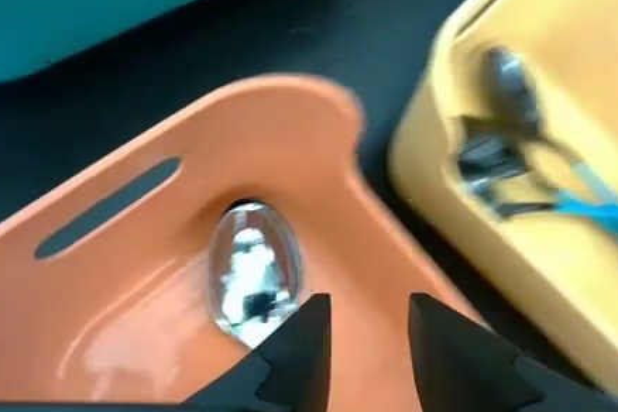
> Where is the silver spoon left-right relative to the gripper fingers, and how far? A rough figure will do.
Should be 38 millimetres left.
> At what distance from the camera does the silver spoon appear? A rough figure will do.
About 171 millimetres.
